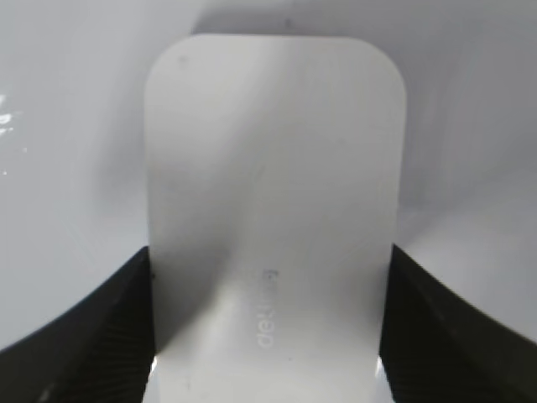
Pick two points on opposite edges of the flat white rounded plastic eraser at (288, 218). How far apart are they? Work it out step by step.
True size: about 6.1 cm
Edges: (148, 218), (395, 218)
Apparent size = 395 - 148 = 247 px
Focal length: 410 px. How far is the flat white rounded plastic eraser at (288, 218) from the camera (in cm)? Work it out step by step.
Distance from the camera = focal length * true size / apparent size = 410 * 6.1 / 247 = 10.1 cm
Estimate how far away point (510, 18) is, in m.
0.115
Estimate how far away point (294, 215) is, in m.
0.100
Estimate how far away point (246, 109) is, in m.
0.096
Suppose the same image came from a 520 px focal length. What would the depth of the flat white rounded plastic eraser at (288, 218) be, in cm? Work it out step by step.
Distance from the camera = focal length * true size / apparent size = 520 * 6.1 / 247 = 12.8 cm
